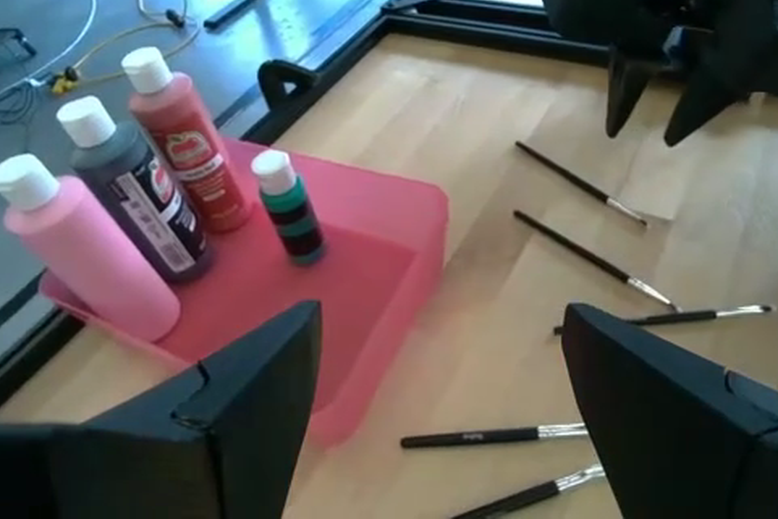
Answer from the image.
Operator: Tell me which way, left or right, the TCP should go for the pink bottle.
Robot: left
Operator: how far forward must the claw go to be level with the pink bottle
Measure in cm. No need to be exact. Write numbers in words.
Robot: twenty-one centimetres
